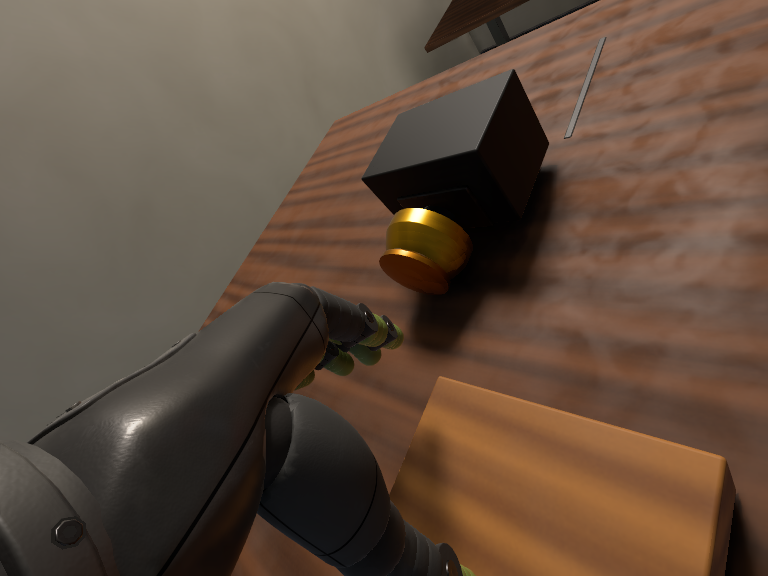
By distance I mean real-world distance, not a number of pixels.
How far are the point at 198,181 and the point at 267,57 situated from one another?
1.829 feet

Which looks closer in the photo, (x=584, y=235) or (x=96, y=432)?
(x=96, y=432)

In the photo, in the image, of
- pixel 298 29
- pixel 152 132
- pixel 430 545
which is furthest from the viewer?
pixel 298 29

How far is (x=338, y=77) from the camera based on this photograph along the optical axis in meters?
1.696

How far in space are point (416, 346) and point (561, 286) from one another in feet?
0.417

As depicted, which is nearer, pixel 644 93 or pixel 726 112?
pixel 726 112

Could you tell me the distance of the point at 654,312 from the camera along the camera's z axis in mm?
239

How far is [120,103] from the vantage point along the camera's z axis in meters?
1.169

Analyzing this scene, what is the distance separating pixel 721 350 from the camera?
20.8 cm

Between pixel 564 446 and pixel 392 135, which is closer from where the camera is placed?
pixel 564 446

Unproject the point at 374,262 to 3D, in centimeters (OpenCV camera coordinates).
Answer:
(-1.1, -3.0, 45.7)

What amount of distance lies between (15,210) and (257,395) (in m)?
1.336

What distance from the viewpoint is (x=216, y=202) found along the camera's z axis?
1370 mm

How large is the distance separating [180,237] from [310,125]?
2.281ft

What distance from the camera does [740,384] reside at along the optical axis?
0.196 m

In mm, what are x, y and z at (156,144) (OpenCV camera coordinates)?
(-714, -450, 1238)

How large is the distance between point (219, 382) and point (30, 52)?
1.446m

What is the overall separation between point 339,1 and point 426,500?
2.000m

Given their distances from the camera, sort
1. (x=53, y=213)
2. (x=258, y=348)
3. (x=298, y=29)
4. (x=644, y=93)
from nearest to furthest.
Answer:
(x=258, y=348) → (x=644, y=93) → (x=53, y=213) → (x=298, y=29)

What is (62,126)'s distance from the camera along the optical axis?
1081 mm

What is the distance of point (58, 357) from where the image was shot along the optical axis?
3.595ft

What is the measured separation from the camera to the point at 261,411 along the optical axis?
8.9cm

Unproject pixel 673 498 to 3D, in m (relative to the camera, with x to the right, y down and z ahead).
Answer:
(0.111, 0.080, 0.151)
